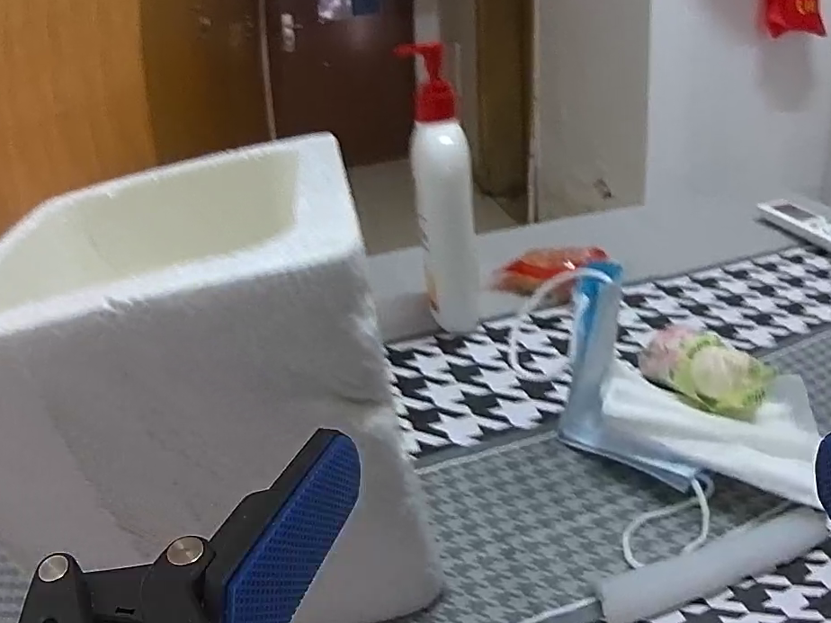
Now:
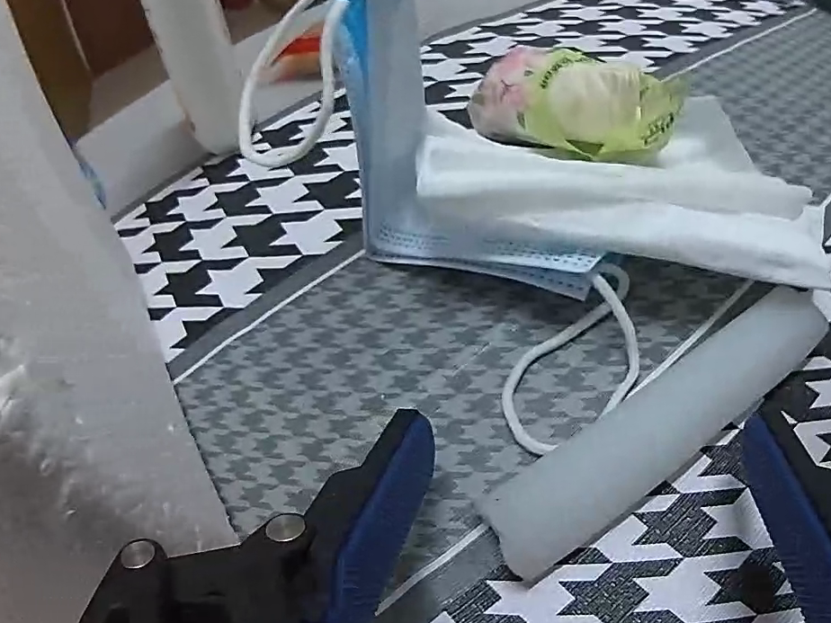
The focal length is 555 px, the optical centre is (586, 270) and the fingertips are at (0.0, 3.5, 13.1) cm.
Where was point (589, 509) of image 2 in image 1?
[655, 599]
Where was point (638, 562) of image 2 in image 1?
out of view
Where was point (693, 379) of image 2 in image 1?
[735, 549]
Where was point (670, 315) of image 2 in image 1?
[734, 512]
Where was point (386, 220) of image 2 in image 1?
[574, 420]
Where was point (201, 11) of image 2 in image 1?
[465, 231]
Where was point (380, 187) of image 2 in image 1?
[576, 400]
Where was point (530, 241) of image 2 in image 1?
[660, 452]
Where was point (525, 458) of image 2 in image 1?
[626, 569]
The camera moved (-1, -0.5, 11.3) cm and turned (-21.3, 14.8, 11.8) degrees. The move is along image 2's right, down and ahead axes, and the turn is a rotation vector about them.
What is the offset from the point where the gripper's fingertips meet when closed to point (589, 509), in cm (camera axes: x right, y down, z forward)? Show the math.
Same point in image 1: (655, 599)
Lens distortion: too large to triangulate
Estimated depth ~ 11.8 cm
Right of the camera ~ 0.1 cm
Down from the camera ~ 5.4 cm
Offset = (right, down, depth) - fingertips = (0.1, 5.4, 11.8) - (0.0, 3.5, 13.1) = (0.1, 1.9, -1.3) cm
Is that point where the fingertips would close? maybe
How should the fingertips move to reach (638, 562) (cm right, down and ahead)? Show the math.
Same point in image 1: out of view, so can't triangulate
Estimated depth ~ 11.6 cm
Right of the camera ~ 1.2 cm
Down from the camera ~ 6.8 cm
Offset = (right, down, depth) - fingertips = (1.2, 6.8, 11.6) - (0.0, 3.5, 13.1) = (1.2, 3.3, -1.5) cm
Is that point where the fingertips would close? no
